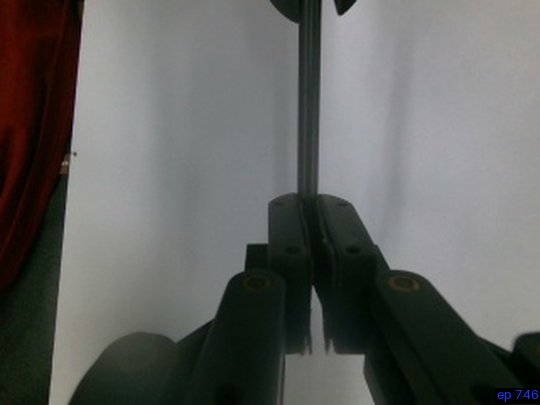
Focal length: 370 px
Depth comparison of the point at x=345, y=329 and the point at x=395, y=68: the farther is the point at x=395, y=68.
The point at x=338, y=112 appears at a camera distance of 14.6 cm.
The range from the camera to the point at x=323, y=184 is 14.8 cm.
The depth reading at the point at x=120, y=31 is 16.0 cm.
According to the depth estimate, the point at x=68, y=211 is 16.5 cm from the camera.
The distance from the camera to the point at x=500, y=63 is 13.6 cm.
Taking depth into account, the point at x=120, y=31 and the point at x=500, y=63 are 15.6 cm apart.
